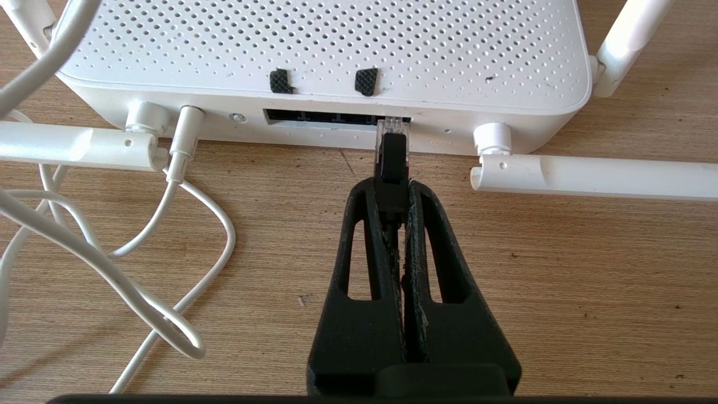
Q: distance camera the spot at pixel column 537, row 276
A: Approx. 14.5 cm
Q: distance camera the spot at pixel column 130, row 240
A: Approx. 14.5 cm
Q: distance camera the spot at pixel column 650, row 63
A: Approx. 18.3 cm
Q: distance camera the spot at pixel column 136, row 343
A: Approx. 13.2 cm
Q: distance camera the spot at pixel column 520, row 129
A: Approx. 14.0 cm
